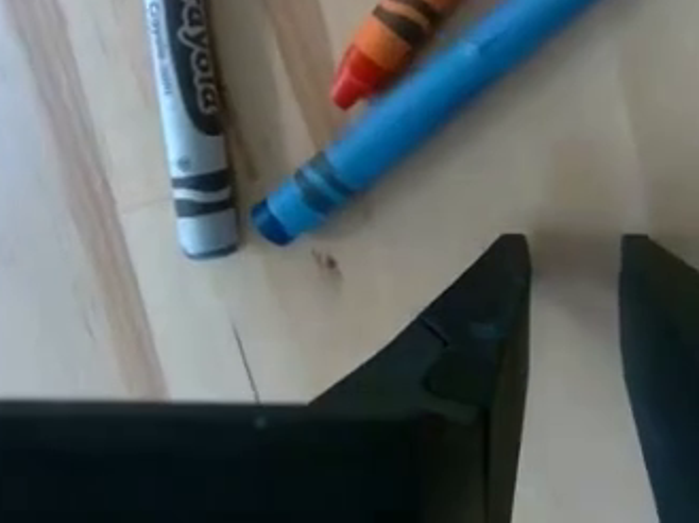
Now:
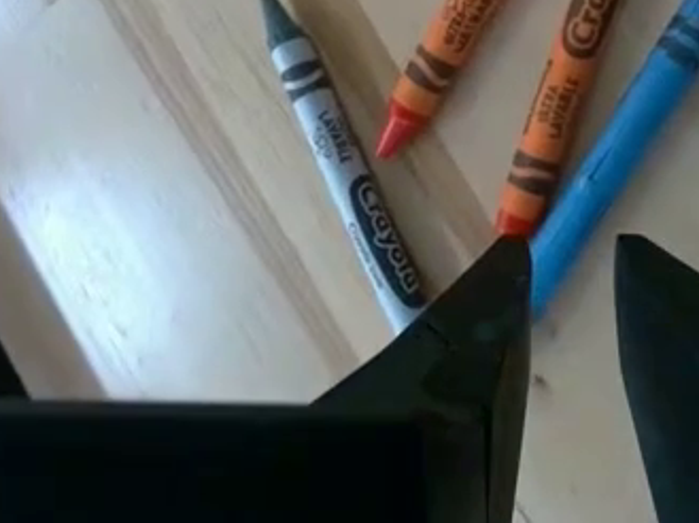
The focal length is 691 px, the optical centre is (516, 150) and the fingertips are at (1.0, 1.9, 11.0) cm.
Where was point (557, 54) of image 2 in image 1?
out of view
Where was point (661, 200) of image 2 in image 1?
[548, 98]
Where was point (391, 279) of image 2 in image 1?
[186, 88]
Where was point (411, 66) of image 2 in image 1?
out of view
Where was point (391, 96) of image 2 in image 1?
out of view
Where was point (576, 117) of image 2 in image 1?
out of view
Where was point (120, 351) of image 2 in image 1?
out of view
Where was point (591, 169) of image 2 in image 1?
[484, 38]
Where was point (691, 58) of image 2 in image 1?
out of view
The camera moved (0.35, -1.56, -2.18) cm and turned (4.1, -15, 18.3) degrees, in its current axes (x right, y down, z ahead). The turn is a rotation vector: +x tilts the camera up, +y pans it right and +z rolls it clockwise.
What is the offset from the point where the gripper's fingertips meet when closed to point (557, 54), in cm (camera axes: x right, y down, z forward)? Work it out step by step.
Match in image 1: out of view, so can't triangulate
Depth: about 12.3 cm
Right of the camera = (x - centre x) * depth / focal length = (557 - 516) * 12.3 / 691 = 0.7 cm
Down from the camera = (y - centre y) * depth / focal length = (54 - 150) * 12.3 / 691 = -1.7 cm
Offset = (right, down, depth) - fingertips = (0.7, -1.7, 12.3) - (1.0, 1.9, 11.0) = (-0.3, -3.6, 1.3) cm
Between the fingers? no
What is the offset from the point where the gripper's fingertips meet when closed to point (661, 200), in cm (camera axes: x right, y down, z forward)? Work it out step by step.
Match in image 1: (548, 98)
Lens distortion: small
With the camera's turn undone = (548, 98) rotated by (-4.1, 15, -18.3) degrees = (721, 108)
Shift in y = 108 - 200 = -92 px
Pixels from centre = 108 - 150 = -42 px
Depth = (focal length * move down - pixels from centre * move ahead) / shift = (691 * (-1.56) - (-42) * (-2.18)) / (-92) = (-1077.96 - 91.56) / (-92) = -1169.52 / (-92) = 12.7 cm
Right of the camera = (x - centre x) * depth / focal length = (661 - 516) * 12.7 / 691 = 2.7 cm
Down from the camera = (y - centre y) * depth / focal length = (200 - 150) * 12.7 / 691 = 0.9 cm
Offset = (right, down, depth) - fingertips = (2.7, 0.9, 12.7) - (1.0, 1.9, 11.0) = (1.7, -1.0, 1.7) cm
Between the fingers? no
